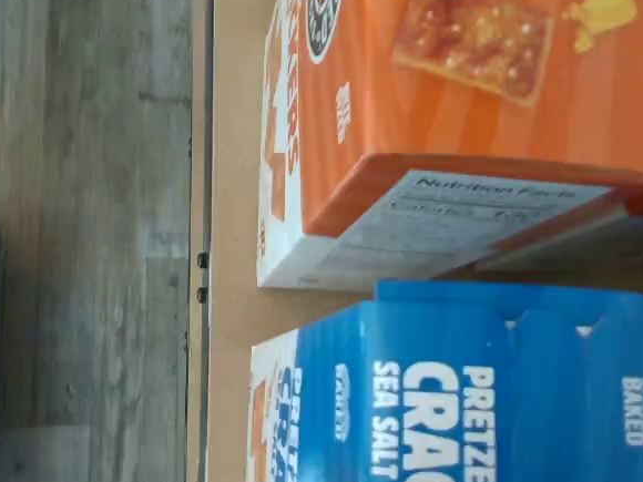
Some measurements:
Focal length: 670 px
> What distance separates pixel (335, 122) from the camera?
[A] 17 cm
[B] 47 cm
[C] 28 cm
[A]
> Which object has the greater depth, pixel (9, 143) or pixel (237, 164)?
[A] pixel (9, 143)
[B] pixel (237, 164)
[A]
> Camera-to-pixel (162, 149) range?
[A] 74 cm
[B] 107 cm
[B]
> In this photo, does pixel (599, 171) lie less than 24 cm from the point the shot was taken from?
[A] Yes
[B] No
[A]
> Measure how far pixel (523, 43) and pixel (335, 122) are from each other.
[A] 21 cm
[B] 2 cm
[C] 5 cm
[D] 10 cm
[C]
